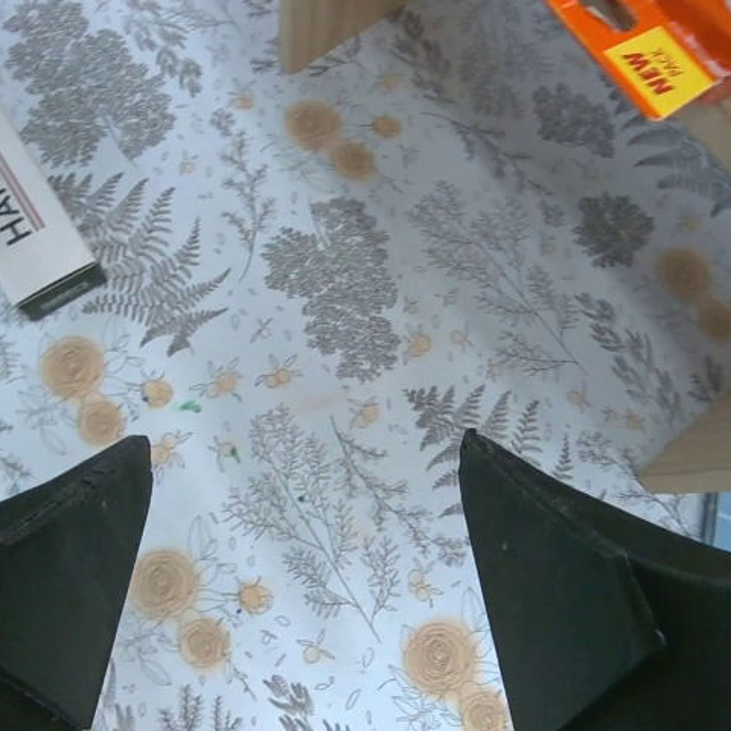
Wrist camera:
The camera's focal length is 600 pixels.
(1) Would a gripper entering from the left border of the photo reach the orange pack sooner than one entering from the right border?
Solution: no
(2) If the robot turns its camera a little to the right, does the orange pack move toward the middle of the view?
Solution: yes
(3) Which side of the image centre has room free of the box at (41, 262), right or left?
Solution: right
(4) To get rid of the box at (41, 262) with a single half-width crop, which side should I cut away, left or right?
Solution: left
